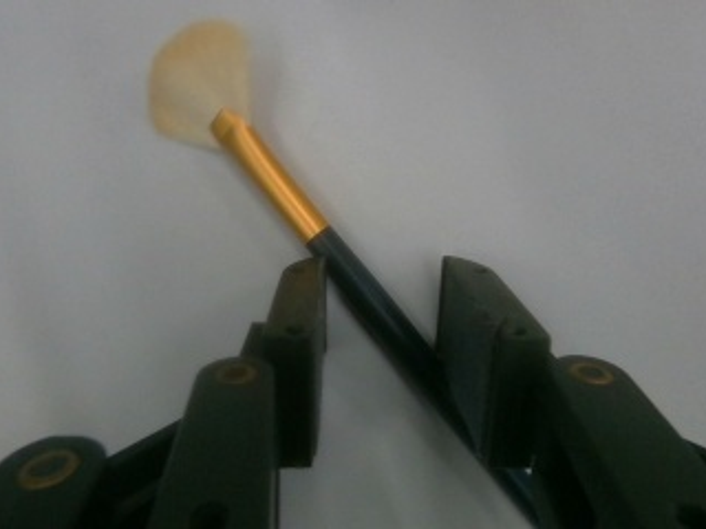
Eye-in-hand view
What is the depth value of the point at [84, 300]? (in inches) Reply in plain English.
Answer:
Along the camera's viewing axis, the point at [84, 300] is 4.4 inches out.
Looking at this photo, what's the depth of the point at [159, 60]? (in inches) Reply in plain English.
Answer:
From the viewpoint of this photo, the point at [159, 60] is 4.6 inches away.
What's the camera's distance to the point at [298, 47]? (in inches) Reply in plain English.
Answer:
The picture puts the point at [298, 47] at a depth of 4.6 inches.
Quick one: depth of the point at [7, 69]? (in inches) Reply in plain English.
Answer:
The point at [7, 69] has a depth from the camera of 4.5 inches.
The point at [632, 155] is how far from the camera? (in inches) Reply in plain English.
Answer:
As far as I can tell, the point at [632, 155] is 4.7 inches from the camera.
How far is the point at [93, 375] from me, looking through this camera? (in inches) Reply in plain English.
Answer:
From the viewpoint of this photo, the point at [93, 375] is 4.4 inches away.
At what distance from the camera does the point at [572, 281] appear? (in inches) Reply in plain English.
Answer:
In camera coordinates, the point at [572, 281] has a depth of 4.6 inches.
